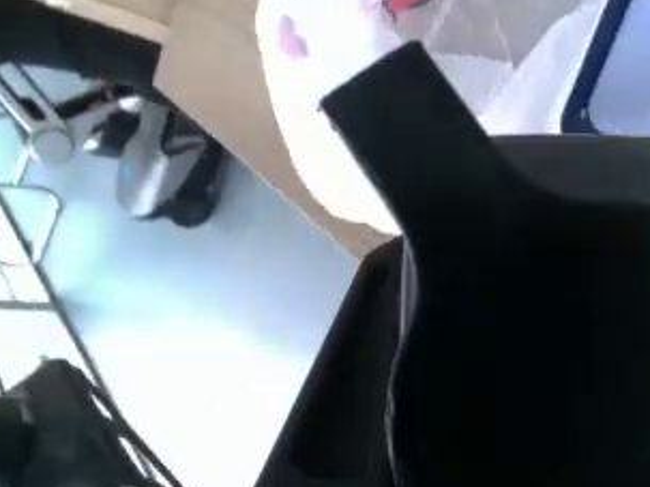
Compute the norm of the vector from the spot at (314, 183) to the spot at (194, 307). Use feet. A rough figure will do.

6 ft.

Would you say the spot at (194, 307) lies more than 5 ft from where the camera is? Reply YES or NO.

YES.

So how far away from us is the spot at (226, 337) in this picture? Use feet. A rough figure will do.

7 ft.

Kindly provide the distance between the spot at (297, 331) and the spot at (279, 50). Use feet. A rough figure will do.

5 ft.

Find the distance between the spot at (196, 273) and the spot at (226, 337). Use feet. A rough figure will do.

1 ft.

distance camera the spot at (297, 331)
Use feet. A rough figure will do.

6 ft.

